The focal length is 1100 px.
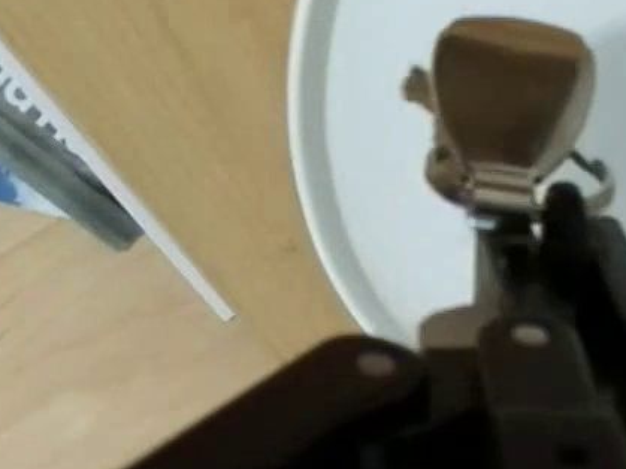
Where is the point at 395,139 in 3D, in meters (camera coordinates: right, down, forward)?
(0.024, -0.028, 0.321)

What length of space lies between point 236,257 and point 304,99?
2.41 inches

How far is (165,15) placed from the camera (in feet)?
0.95

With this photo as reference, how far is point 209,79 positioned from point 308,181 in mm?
39

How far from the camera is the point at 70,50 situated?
0.950 ft

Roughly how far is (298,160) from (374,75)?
1.29 inches

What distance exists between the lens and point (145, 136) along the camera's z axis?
0.31m

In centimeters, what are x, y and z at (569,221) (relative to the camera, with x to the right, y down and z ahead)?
(3.9, -0.2, 16.3)

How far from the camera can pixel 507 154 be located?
0.16 metres

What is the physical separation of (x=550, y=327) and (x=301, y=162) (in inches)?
7.00

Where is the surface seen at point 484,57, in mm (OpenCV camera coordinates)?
(27, -28, 170)

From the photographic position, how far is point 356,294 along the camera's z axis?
0.33m

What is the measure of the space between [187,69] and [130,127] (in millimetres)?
23

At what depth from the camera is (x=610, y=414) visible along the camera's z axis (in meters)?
0.10

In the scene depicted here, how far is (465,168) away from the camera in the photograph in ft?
0.52

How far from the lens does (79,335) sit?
374 mm

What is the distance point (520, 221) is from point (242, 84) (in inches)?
6.26

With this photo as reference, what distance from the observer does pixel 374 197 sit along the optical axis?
1.070 feet
